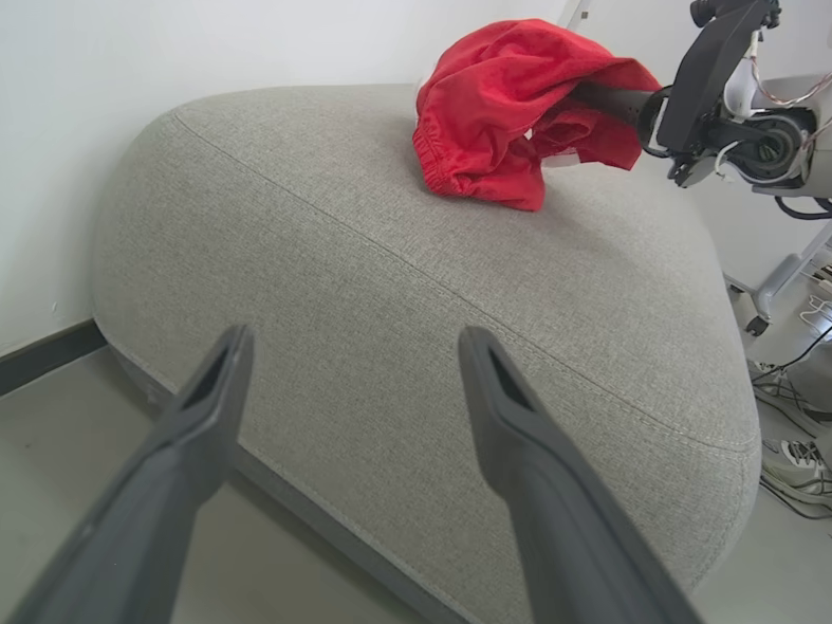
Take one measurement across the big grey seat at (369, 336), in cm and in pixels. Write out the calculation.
True span ≈ 55.4 cm
Edge pixels: (93, 230), (759, 486)
Apparent span = √((759 − 93)² + (486 − 230)²) = 714 px
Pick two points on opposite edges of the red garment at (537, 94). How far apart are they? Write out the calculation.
True span ≈ 13.8 cm
Edge pixels: (516, 209), (550, 24)
Apparent span = √((550 − 516)² + (209 − 24)²) = 188 px
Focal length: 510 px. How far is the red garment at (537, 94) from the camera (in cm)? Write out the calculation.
Distance = focal length × true span ÷ apparent span = 510 × 13.8 ÷ 188 = 37.4 cm
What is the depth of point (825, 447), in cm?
89.9
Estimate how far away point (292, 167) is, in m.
0.393
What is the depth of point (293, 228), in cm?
37.4
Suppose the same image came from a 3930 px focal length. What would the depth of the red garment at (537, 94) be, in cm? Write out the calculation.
Distance = focal length × true span ÷ apparent span = 3930 × 13.8 ÷ 188 = 288.5 cm
